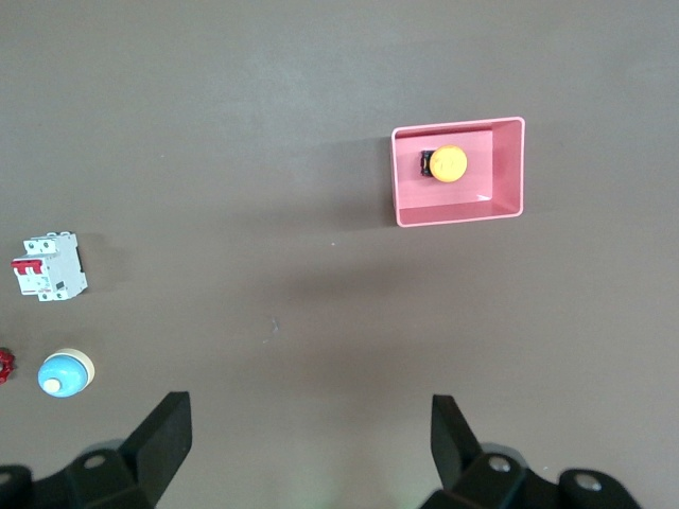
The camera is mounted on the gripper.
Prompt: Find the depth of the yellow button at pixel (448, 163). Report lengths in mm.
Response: 434 mm, roughly.

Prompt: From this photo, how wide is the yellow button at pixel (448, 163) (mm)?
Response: That'd be about 41 mm.

